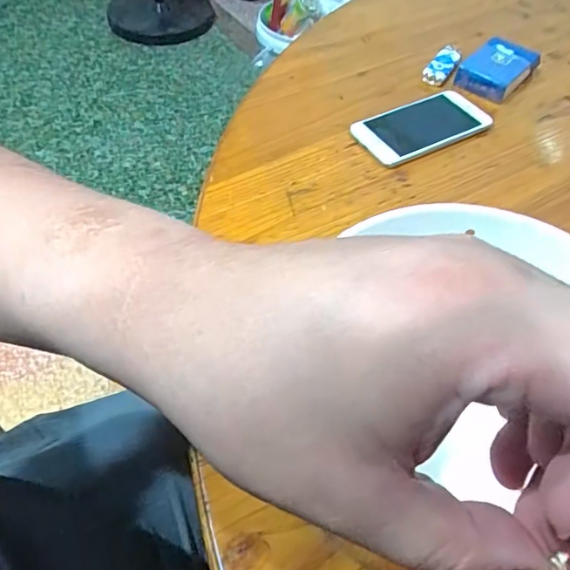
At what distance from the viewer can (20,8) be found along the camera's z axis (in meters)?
2.253

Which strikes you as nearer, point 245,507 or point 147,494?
point 245,507

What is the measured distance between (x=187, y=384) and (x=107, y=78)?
2.051 m

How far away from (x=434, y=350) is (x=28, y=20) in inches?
102.77

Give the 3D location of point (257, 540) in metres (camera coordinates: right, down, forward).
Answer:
(-0.015, 0.139, 0.287)

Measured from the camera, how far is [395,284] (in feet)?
0.375

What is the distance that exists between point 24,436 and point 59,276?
363 millimetres

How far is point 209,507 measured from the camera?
296 mm

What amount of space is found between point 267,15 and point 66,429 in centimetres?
144.5

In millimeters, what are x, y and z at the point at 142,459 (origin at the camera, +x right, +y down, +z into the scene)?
(-127, 155, 468)

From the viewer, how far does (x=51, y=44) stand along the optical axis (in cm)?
202.2

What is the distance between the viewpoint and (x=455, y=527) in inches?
5.26

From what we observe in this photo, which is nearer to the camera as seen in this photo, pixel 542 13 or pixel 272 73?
pixel 272 73

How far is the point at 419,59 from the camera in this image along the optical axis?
579 millimetres

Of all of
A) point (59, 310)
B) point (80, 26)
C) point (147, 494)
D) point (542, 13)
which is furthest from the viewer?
point (80, 26)

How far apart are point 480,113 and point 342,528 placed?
475 mm

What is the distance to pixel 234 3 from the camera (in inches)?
89.79

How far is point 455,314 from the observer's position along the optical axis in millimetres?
107

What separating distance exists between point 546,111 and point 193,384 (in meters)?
0.535

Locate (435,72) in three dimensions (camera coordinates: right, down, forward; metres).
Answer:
(0.160, -0.225, 0.559)

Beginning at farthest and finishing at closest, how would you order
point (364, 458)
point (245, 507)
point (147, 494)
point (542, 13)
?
point (542, 13), point (147, 494), point (245, 507), point (364, 458)

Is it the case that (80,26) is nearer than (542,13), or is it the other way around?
(542,13)

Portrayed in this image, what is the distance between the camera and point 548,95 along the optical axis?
0.551 m
